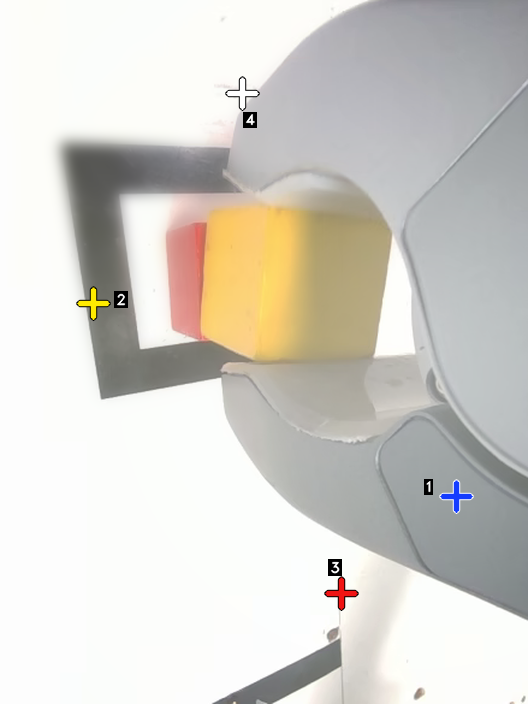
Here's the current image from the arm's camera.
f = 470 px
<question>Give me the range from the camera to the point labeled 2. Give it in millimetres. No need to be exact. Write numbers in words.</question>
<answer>One hundred eighty-four millimetres</answer>
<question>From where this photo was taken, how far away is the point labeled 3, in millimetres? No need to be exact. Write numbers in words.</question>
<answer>Two hundred sixty-three millimetres</answer>
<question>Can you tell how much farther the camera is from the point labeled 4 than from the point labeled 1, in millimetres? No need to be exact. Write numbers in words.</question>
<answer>One hundred thirty-five millimetres</answer>
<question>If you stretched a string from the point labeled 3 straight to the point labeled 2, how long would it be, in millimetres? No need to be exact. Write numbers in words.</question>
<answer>Two hundred eight millimetres</answer>
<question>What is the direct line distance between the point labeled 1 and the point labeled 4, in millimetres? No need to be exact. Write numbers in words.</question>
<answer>One hundred eighty-eight millimetres</answer>
